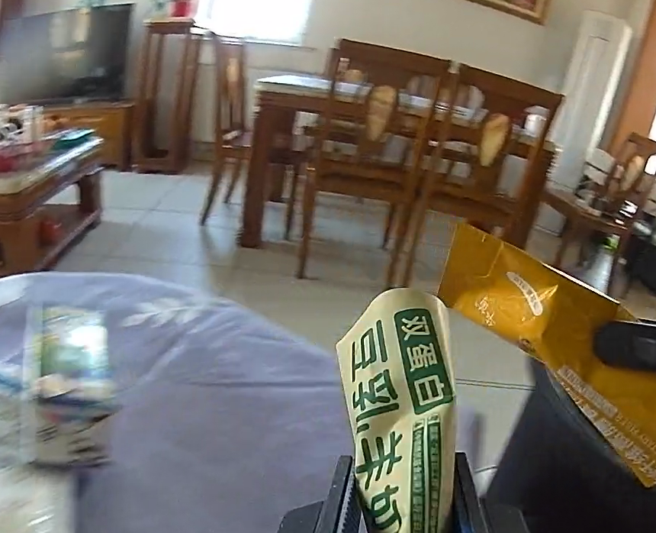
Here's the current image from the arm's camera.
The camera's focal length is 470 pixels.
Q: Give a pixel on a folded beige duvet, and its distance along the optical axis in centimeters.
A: folded beige duvet not found
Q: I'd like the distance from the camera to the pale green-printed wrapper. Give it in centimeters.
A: 8.9 cm
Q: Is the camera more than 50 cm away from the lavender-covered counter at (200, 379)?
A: no
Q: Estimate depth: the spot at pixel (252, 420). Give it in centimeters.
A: 23.8 cm
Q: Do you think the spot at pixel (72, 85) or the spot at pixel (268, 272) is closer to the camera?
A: the spot at pixel (268, 272)
